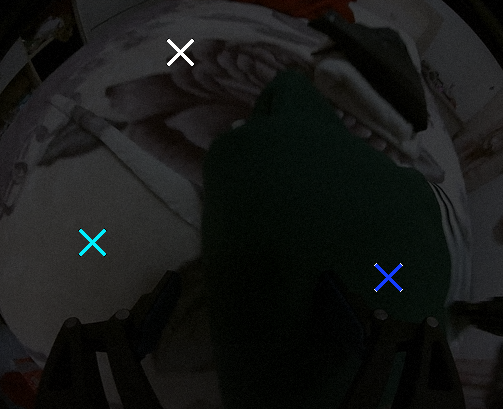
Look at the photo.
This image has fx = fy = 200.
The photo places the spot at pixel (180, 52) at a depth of 11.2 inches.
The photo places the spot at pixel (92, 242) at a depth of 6.3 inches.
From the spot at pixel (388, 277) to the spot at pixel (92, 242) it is 10.6 inches.
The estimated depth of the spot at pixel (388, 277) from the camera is 4.5 inches.
